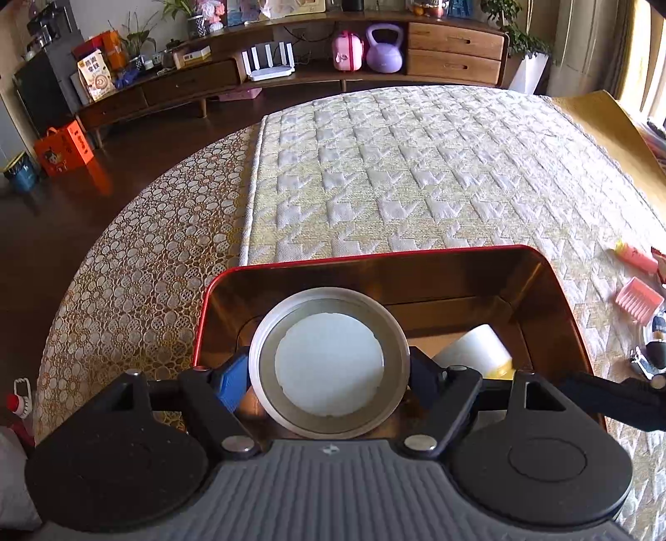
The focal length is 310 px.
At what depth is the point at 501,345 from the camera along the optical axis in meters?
0.131

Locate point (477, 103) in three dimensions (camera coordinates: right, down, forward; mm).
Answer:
(228, -268, 387)

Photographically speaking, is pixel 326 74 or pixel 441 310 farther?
pixel 326 74

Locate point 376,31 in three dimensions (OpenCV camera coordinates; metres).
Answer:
(0.231, -1.199, 1.161)

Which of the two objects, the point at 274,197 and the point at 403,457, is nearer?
the point at 403,457

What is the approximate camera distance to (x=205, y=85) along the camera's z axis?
1.316m

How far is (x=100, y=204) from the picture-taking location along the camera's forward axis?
1.174m

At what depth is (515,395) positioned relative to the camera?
0.074 meters

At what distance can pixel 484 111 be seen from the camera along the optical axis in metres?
0.369

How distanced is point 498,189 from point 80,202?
1.791m

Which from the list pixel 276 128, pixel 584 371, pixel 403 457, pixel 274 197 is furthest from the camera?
pixel 276 128

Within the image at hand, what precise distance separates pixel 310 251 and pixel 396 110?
0.261 m

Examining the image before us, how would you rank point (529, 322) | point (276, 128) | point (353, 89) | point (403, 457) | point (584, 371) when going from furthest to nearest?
point (353, 89) > point (276, 128) > point (529, 322) > point (584, 371) > point (403, 457)

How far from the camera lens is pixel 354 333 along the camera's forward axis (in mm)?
142

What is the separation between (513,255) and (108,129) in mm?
2360

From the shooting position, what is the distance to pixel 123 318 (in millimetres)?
220

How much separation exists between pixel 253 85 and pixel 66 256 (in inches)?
48.30

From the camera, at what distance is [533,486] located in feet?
0.132

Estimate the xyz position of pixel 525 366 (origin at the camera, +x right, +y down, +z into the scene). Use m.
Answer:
(0.122, 0.055, 0.162)

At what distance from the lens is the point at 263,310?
0.179 m

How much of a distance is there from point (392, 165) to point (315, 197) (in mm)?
88

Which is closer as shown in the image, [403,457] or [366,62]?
[403,457]

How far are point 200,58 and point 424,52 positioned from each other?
1.131m
